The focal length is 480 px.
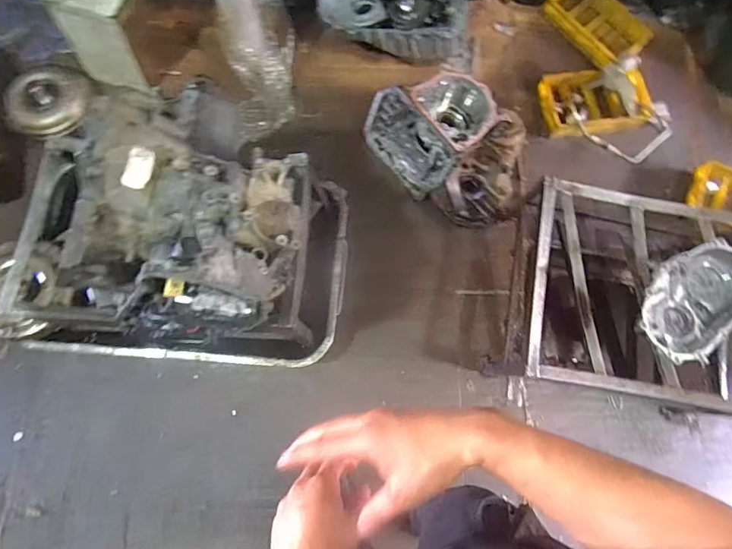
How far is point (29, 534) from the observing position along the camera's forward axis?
129.7 centimetres

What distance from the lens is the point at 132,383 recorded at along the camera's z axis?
1377mm

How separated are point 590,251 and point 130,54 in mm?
1530

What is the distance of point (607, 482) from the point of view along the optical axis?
367 millimetres

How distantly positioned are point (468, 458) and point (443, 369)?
39.25 inches

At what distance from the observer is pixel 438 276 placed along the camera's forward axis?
141.8cm

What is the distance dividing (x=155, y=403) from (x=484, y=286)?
984 millimetres

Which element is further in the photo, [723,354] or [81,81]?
[81,81]

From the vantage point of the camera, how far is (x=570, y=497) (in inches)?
14.53

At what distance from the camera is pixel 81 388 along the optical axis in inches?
54.54

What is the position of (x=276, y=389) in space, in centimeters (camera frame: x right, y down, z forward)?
(-24.2, 31.4, 134.6)

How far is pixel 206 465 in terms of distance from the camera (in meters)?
1.32

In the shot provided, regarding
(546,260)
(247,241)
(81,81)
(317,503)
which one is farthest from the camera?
(81,81)

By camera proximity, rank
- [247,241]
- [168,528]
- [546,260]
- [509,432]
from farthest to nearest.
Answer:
[168,528] → [546,260] → [247,241] → [509,432]

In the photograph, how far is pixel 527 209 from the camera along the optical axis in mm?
1305

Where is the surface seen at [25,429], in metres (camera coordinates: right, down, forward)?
(-0.910, 0.414, 1.365)

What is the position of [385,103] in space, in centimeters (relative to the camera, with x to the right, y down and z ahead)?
(6.0, -51.4, 141.3)

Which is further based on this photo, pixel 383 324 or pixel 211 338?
pixel 383 324

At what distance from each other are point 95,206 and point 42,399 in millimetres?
917

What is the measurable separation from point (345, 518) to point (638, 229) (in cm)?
104.7

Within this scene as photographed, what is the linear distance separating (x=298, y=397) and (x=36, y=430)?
0.71m

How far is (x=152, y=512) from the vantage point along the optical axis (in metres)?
1.31

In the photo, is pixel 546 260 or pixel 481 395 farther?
pixel 481 395
